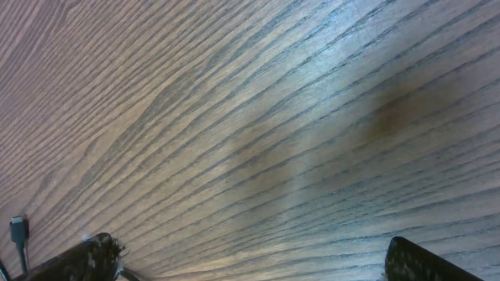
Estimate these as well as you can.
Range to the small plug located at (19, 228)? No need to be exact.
11in
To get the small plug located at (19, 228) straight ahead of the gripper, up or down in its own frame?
Down
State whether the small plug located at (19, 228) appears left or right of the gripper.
Left
